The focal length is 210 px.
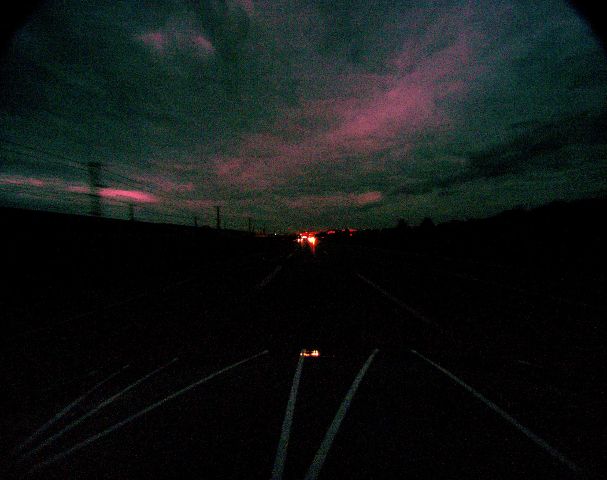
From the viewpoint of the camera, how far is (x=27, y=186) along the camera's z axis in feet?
75.9

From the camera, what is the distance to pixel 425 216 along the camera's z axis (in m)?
65.8

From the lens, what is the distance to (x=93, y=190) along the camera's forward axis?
30.8 metres

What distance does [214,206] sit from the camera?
7496cm

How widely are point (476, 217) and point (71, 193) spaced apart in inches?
3130

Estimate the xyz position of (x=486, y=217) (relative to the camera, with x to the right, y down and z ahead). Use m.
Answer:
(41.82, -5.70, 48.97)

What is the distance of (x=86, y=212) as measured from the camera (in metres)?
30.5

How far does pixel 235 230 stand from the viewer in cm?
6388

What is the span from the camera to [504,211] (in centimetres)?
4277

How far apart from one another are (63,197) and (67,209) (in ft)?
9.22

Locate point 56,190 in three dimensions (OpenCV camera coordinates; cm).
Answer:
(-3002, -625, 2580)

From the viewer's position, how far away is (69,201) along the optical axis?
3198 cm

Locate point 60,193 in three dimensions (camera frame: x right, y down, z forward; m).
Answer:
(-34.55, -6.84, 30.19)

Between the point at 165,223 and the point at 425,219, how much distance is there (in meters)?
67.0

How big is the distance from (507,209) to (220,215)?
79.8 metres

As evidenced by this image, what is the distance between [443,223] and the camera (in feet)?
215
